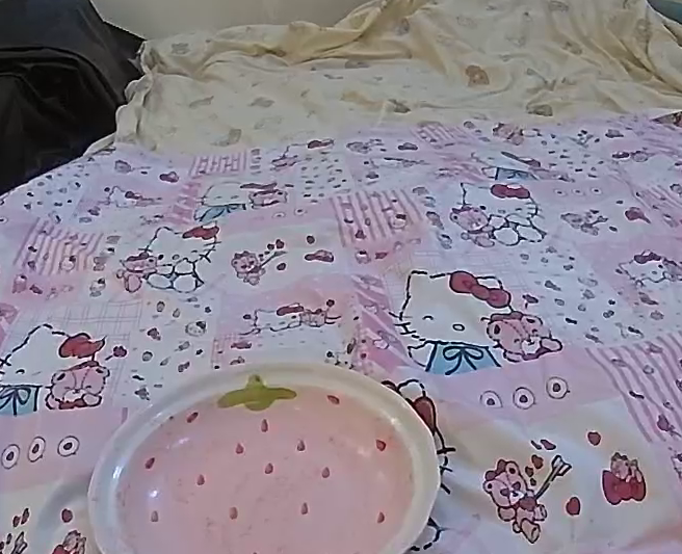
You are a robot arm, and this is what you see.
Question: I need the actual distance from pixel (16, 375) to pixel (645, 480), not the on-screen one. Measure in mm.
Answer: 451 millimeters

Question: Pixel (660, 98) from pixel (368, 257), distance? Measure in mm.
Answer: 767 millimeters

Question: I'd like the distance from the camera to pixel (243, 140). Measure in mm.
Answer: 1011 millimeters

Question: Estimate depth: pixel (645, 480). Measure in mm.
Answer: 316 millimeters

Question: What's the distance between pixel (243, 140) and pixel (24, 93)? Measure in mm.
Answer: 458 millimeters

